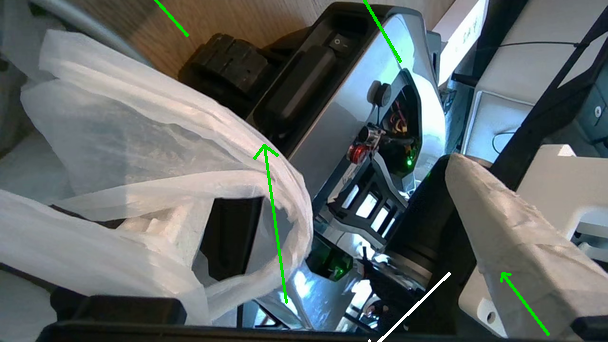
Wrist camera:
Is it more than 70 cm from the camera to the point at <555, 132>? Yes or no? no
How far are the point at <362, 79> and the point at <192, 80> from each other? 23.3 cm
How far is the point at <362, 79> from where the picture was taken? 33.7 cm
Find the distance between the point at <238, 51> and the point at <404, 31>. 21.1 cm
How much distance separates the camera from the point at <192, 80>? 42.0 cm
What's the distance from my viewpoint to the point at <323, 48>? 32.7 cm
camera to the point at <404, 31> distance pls 37.3 cm
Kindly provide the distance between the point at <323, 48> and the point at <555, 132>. 25.2 cm
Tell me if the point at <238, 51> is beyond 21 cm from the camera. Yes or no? yes
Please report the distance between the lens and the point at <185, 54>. 44.8 cm
